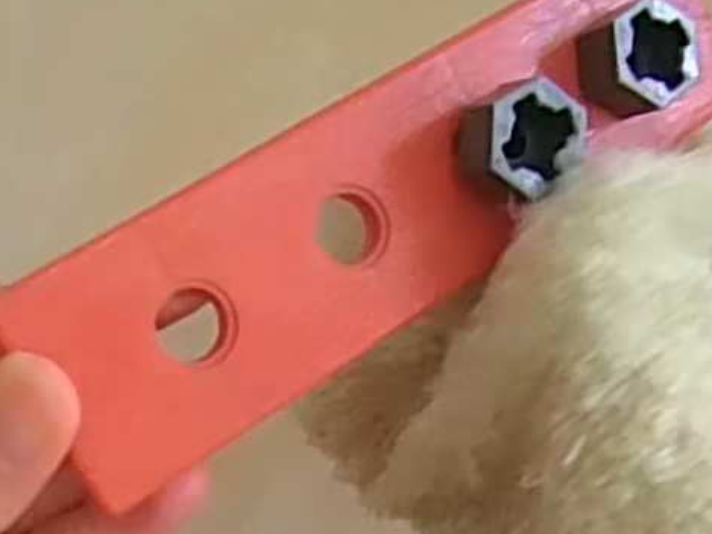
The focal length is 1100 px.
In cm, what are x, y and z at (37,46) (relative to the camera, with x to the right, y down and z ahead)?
(-13.5, -9.3, 46.5)

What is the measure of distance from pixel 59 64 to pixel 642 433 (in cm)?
34.8

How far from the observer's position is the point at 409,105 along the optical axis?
0.191 m

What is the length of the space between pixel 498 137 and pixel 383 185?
0.022m

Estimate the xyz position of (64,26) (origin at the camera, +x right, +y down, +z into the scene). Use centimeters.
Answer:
(-12.4, -10.2, 46.7)

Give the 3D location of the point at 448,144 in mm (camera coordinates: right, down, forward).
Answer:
(16, -21, 193)

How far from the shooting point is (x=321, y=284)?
18.4cm

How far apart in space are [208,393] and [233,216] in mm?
29

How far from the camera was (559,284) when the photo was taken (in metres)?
0.180

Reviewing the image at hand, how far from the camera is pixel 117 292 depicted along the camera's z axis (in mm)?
170

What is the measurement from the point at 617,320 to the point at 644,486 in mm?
28

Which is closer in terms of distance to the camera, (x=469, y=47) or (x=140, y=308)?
(x=140, y=308)

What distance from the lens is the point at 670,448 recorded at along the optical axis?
18.0 cm

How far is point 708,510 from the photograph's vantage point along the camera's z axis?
0.180 meters

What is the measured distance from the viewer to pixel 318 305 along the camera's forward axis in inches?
7.23

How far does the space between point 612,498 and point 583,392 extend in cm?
1.9

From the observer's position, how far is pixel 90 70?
0.460 meters

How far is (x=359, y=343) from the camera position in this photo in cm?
18.6

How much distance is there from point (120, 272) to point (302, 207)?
1.28 inches

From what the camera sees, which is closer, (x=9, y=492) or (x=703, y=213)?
(x=9, y=492)
